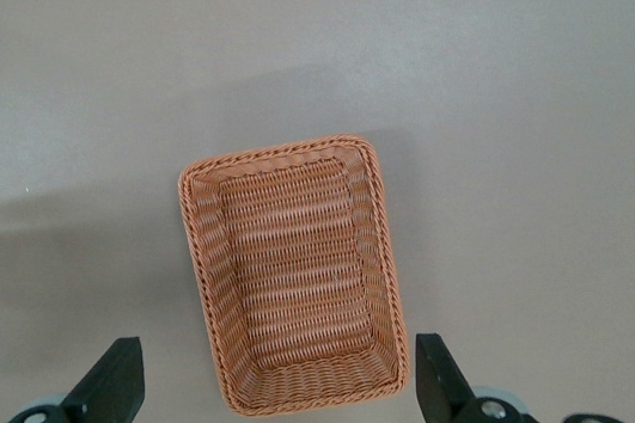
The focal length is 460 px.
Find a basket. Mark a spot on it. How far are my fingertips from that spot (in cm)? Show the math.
Where the fingertips would meet: pixel (279, 343), depth ≈ 16.4 cm
Basket: pixel (285, 220), depth ≈ 62.1 cm
Ahead = object depth - fingertip depth = 62.1 - 16.4 = 45.7 cm
Right of the fingertips ≈ -2.3 cm
Down from the fingertips ≈ 0.1 cm
Straight-line distance = √(ahead² + right² + down²) = √(45.7² + (-2.3)² + 0.1²) = 45.8 cm
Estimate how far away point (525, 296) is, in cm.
62.7
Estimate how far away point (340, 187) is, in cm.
61.3
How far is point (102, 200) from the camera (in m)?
0.63
